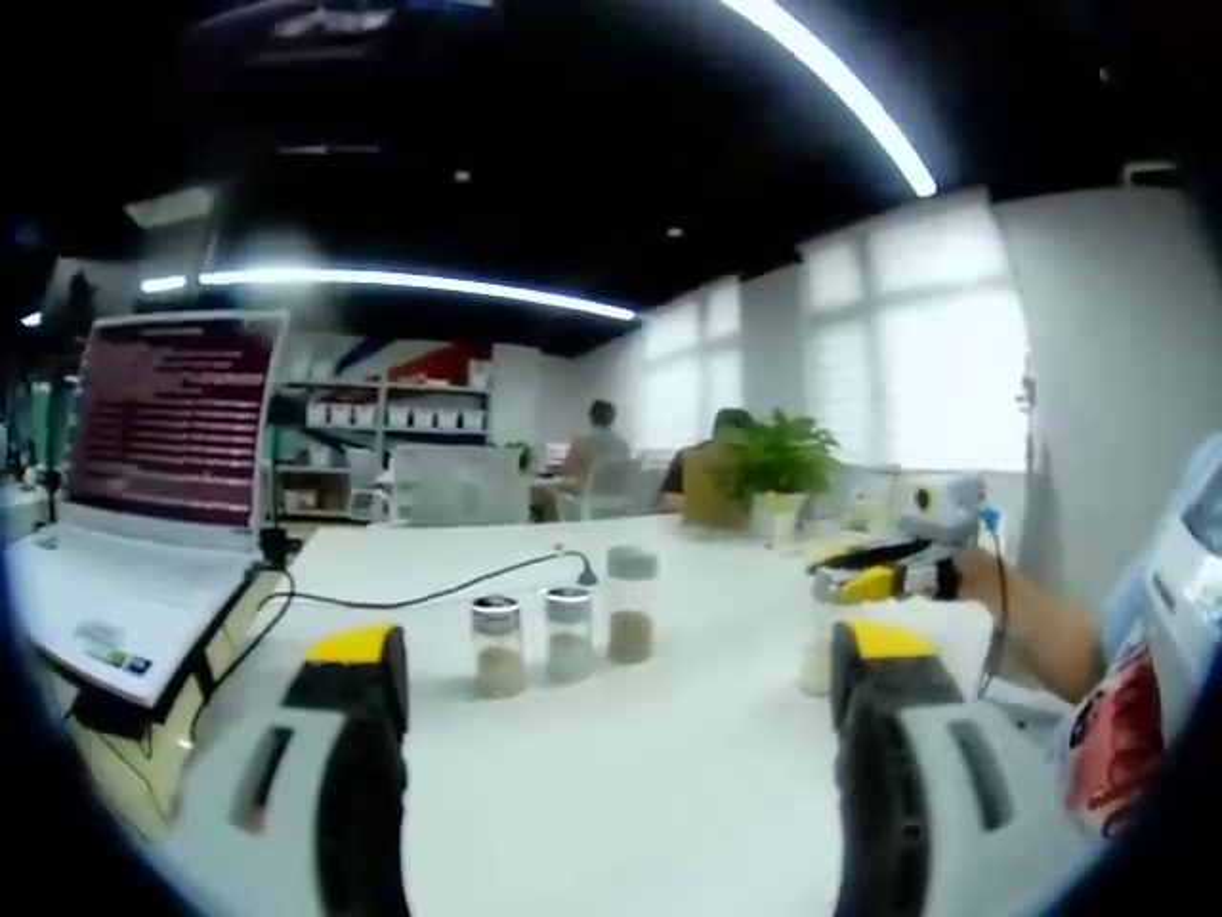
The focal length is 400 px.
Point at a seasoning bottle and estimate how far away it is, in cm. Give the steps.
Pixel: (631, 583)
Endpoints: (608, 604), (654, 607)
Apparent size = √((654 − 608)² + (607 − 604)²) = 46 px
Physical size ≈ 5.0 cm
Depth = focal length × physical size ÷ apparent size = 400 × 5.0 ÷ 46 = 43.5 cm
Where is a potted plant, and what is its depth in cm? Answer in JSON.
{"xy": [787, 453], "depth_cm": 105.3}
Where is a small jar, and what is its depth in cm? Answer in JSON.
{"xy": [493, 612], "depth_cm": 31.8}
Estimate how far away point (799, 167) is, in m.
1.986
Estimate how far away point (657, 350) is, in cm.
437.3
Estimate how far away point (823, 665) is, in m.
0.299
